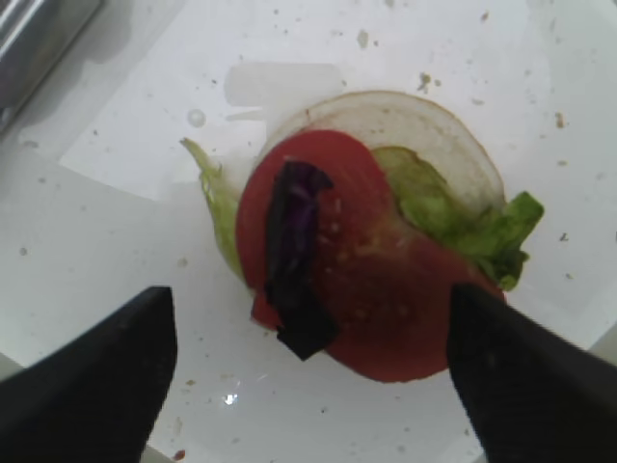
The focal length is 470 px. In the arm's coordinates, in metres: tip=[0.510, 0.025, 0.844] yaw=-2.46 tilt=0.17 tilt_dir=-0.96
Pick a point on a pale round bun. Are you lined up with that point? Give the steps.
Pale round bun: pixel (439, 145)
Going straight down, the gripper lands at: (311, 290)
Offset right in the picture: about 0.040 m
Offset up in the picture: about 0.041 m
Picture right, in the arm's axes = (cos(yaw), sin(yaw)) = (cos(-2.46), sin(-2.46)) = (-0.777, -0.630)
Picture up, in the arm's axes = (-sin(yaw), cos(yaw)) = (0.630, -0.777)
Move = offset right * picture right + offset up * picture up = 0.040 * (-0.777, -0.630) + 0.041 * (0.630, -0.777) = (-0.005, -0.057) m
New position = tip + move = (0.510, 0.025) + (-0.005, -0.057) = (0.505, -0.032) m
Length of the move = sqrt((-0.005)^2 + (-0.057)^2) = 0.057 m
Lined up (within 0.02 m)? 0.057 >= 0.02, so no
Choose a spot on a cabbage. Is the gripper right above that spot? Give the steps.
Cabbage: pixel (296, 255)
Going straight down, the gripper lands at: (311, 290)
Offset right in the picture: about -0.005 m
Offset up in the picture: about 0.013 m
Picture right, in the arm's axes = (cos(yaw), sin(yaw)) = (cos(-2.46), sin(-2.46)) = (-0.777, -0.630)
Picture up, in the arm's axes = (-sin(yaw), cos(yaw)) = (0.630, -0.777)
Move = offset right * picture right + offset up * picture up = -0.005 * (-0.777, -0.630) + 0.013 * (0.630, -0.777) = (0.012, -0.007) m
New position = tip + move = (0.510, 0.025) + (0.012, -0.007) = (0.522, 0.018) m
Length of the move = sqrt(0.012^2 + (-0.007)^2) = 0.014 m
Lined up (within 0.02 m)? 0.014 < 0.02, so yes
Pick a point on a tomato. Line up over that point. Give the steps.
Tomato: pixel (362, 280)
Going straight down, the gripper lands at: (311, 290)
Offset right in the picture: about 0.015 m
Offset up in the picture: about 0.002 m
Picture right, in the arm's axes = (cos(yaw), sin(yaw)) = (cos(-2.46), sin(-2.46)) = (-0.777, -0.630)
Picture up, in the arm's axes = (-sin(yaw), cos(yaw)) = (0.630, -0.777)
Move = offset right * picture right + offset up * picture up = 0.015 * (-0.777, -0.630) + 0.002 * (0.630, -0.777) = (-0.010, -0.011) m
New position = tip + move = (0.510, 0.025) + (-0.010, -0.011) = (0.500, 0.014) m
Length of the move = sqrt((-0.010)^2 + (-0.011)^2) = 0.015 m
Lined up to begin with (within 0.02 m)? 0.015 < 0.02, so yes
